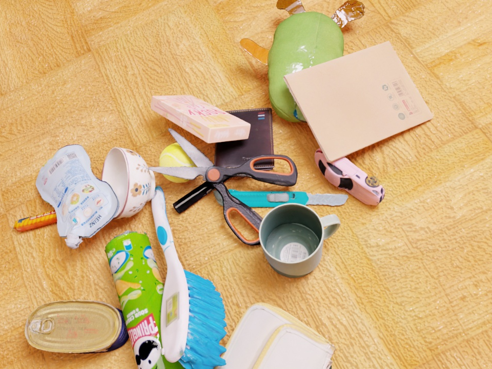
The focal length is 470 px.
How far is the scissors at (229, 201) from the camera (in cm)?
71.9
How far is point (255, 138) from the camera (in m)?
0.758
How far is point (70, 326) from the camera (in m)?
0.666
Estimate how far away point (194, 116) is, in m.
0.742
